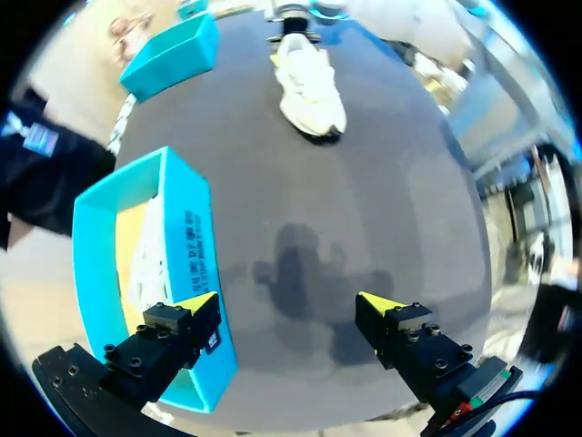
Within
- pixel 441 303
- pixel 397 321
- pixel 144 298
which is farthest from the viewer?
pixel 441 303

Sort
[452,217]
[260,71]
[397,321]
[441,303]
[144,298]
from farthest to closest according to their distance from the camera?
[260,71], [452,217], [441,303], [144,298], [397,321]

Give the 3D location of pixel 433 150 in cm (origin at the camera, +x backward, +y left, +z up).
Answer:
(-33.9, -34.2, 17.1)

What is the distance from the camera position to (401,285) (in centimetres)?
29.7

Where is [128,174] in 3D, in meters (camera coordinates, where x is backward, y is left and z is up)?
(-0.220, 0.256, 0.077)

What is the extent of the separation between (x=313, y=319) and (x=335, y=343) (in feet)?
0.215

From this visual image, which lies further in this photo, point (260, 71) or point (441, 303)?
point (260, 71)

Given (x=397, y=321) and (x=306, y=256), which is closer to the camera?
(x=397, y=321)

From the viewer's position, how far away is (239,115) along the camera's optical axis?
37.1 centimetres

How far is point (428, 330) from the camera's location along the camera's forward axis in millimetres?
52

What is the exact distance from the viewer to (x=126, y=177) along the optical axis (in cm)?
22.7

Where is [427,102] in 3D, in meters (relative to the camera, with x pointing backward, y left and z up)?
(-0.367, -0.403, 0.350)

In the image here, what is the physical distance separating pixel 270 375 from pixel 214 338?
5.66 inches

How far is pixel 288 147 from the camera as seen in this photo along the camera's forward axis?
35.0 cm

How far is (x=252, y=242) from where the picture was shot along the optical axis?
1.054 ft

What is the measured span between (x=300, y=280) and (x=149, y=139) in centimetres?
51.0

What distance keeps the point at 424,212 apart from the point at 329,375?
36.6 cm

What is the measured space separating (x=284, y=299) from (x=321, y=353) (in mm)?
125

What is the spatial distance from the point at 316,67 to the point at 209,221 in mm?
352

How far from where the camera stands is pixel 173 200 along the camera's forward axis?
215mm

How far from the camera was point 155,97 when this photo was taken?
1.363ft

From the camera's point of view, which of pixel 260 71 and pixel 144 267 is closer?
pixel 144 267

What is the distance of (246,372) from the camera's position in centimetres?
27.9
